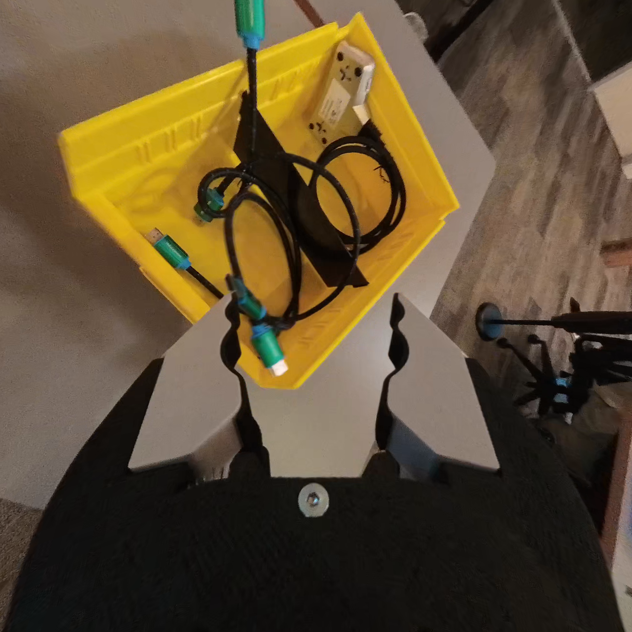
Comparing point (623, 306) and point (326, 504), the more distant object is point (623, 306).
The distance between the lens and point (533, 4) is 213.9 cm.
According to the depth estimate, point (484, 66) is 178.4 cm from the camera.
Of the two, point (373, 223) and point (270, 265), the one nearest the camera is point (270, 265).
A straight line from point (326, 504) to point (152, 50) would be 39.6 cm long.
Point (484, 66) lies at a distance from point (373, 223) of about 234.1 cm.
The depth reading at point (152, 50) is 25.9 cm.
